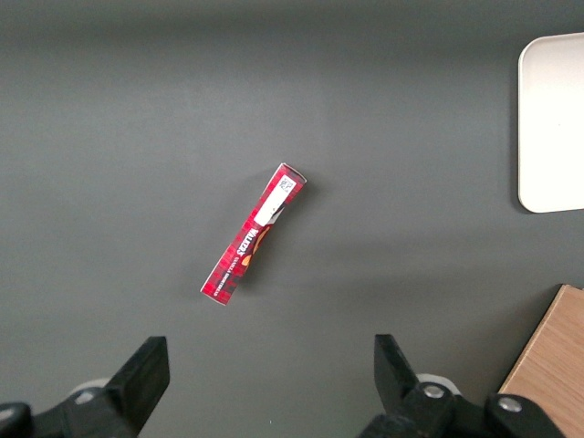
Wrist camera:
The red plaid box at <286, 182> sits 47.6 cm from the camera.
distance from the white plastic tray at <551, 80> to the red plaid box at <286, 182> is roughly 43.4 cm
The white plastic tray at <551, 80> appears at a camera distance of 53.2 cm.
